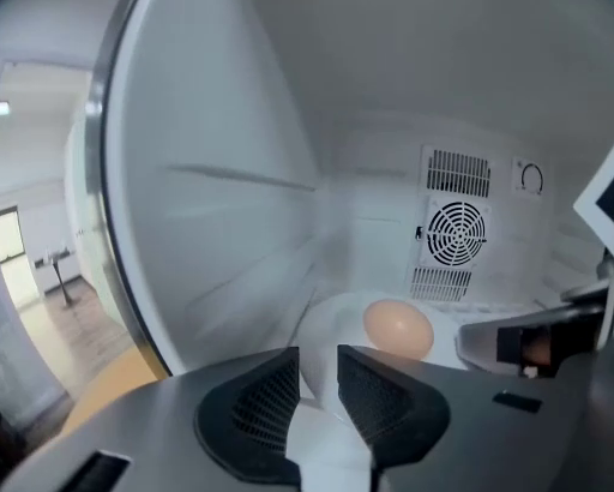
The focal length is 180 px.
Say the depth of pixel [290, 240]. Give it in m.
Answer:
0.134 m
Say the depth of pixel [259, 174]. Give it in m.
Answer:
0.090 m
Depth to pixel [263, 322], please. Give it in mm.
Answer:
106 mm
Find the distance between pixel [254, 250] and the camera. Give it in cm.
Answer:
9.1 cm
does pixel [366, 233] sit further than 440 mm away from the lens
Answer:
no
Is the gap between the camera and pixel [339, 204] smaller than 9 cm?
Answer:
no
